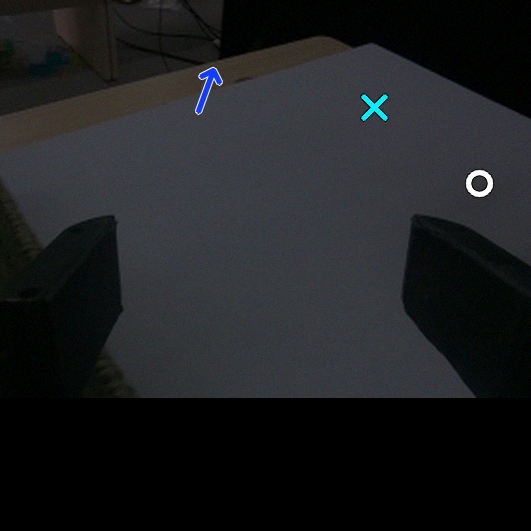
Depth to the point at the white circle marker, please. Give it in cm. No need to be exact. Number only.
46
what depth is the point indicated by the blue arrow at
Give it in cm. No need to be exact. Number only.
60
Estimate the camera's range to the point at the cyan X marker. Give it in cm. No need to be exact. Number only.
55
